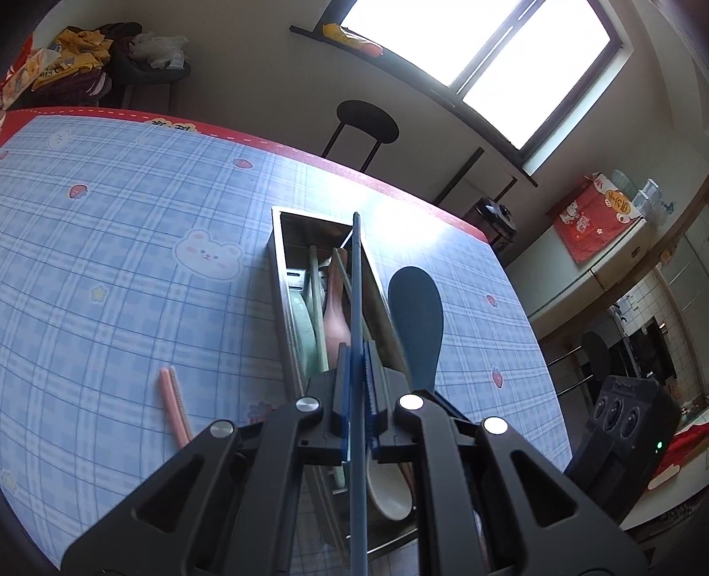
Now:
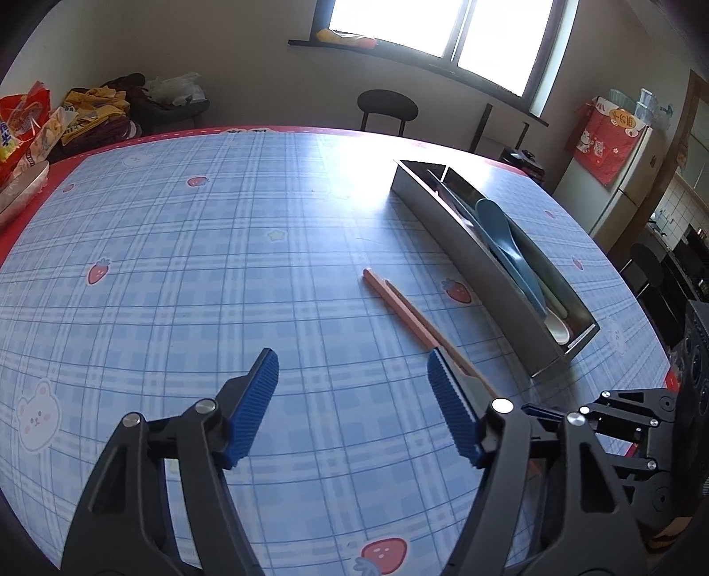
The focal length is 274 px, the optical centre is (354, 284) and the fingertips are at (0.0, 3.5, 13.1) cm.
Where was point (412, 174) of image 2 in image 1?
[278, 239]
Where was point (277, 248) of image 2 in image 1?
[91, 311]
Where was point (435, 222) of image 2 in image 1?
[279, 320]
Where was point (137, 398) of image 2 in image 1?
out of view
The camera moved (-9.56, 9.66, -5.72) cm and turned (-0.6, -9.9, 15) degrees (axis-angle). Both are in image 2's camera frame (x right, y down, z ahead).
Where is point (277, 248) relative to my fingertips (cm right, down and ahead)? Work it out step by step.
Same point in image 1: (91, 311)
Lens distortion: too large to triangulate
Estimated depth ≈ 22.0 cm
Right of the camera ≈ -6.4 cm
Down from the camera ≈ -3.0 cm
From the fingertips = (right, down, depth) − fingertips = (-6.4, -3.0, 22.0) − (0.0, 3.5, 13.1) = (-6.4, -6.5, 8.9) cm
Is that point where the fingertips would close? no
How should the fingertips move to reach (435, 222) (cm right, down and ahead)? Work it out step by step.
Same point in image 1: (279, 320)
Lens distortion: small
Corrected for the turn = (279, 320) rotated by (0.6, 9.9, -15) degrees = (339, 328)
Shift in y = 328 − 222 = 106 px
Pixels from centre = 328 − 284 = 44 px
Depth = (focal length × move down − pixels from centre × move ahead) ÷ shift = (274 × 9.66 − 44 × (-5.72)) ÷ 106 = (2646.84 − (-251.68)) ÷ 106 = 2898.52 ÷ 106 = 27.3 cm
Right of the camera ≈ 8.6 cm
Down from the camera ≈ -6.5 cm
From the fingertips = (right, down, depth) − fingertips = (8.6, -6.5, 27.3) − (0.0, 3.5, 13.1) = (8.6, -10.0, 14.2) cm
Is that point where the fingertips would close? no
